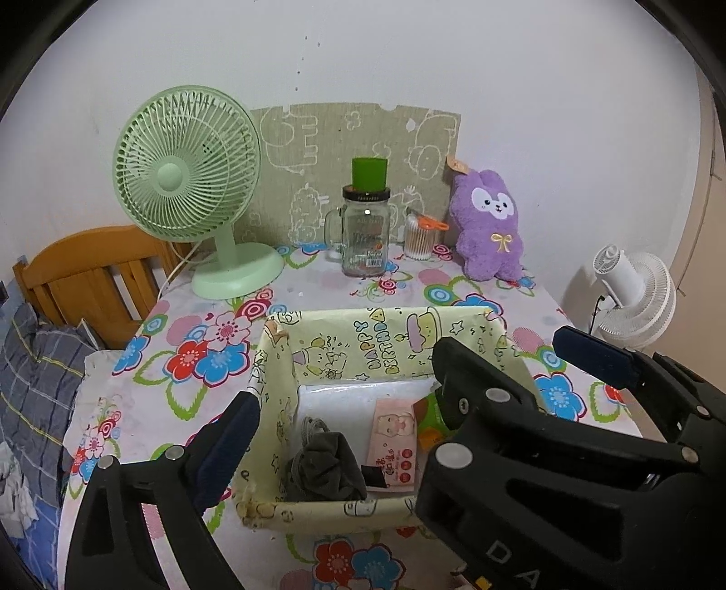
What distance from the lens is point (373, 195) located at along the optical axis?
1.215ft

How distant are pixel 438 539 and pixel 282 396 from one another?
0.17 m

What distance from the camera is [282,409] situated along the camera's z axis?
20.2cm

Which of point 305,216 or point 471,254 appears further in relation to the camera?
point 305,216

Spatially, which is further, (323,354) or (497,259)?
(497,259)

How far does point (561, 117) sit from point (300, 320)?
2.233 ft

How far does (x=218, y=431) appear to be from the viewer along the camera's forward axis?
8.1cm

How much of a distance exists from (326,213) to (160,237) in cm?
31.8

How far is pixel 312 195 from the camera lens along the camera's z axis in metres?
0.50

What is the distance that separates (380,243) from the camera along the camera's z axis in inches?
16.29

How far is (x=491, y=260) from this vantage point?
0.44 metres

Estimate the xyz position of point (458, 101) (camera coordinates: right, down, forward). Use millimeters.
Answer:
(174, -405, 385)

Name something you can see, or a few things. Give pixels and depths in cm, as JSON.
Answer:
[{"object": "green cup", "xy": [370, 174], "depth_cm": 35.9}, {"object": "purple plush", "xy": [492, 223], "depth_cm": 42.7}, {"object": "dark grey cloth", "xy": [325, 468], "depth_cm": 16.0}, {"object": "box", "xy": [291, 359], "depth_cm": 23.9}, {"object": "pink tissue pack", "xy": [395, 436], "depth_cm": 22.3}]

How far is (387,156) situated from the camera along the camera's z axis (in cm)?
45.7

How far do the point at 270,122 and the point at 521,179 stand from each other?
523mm

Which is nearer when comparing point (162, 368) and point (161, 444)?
point (161, 444)

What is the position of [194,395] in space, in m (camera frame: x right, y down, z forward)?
(-0.191, 0.087, 0.261)

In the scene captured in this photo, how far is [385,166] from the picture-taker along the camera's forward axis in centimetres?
36.1
